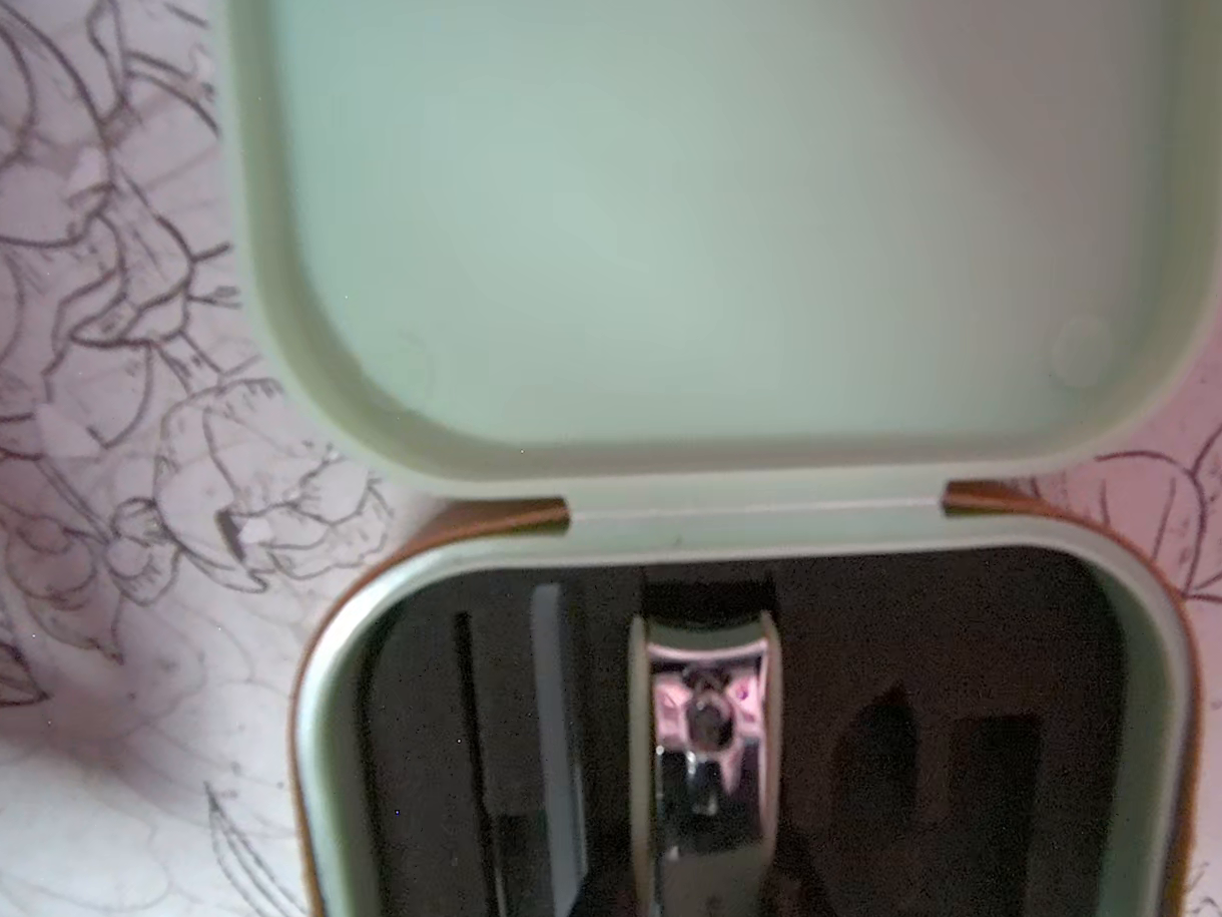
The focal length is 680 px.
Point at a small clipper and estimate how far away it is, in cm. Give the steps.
Pixel: (703, 673)
Edge pixels: (635, 859), (771, 859)
Apparent span = 771 - 635 = 136 px
Actual span ~ 1.6 cm
Distance from the camera = focal length * actual span / apparent span = 680 * 1.6 / 136 = 8.0 cm
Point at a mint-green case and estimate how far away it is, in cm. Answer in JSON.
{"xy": [736, 214], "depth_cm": 8.1}
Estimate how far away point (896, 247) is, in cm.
8.3
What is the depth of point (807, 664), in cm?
8.9
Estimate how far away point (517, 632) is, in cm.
8.4
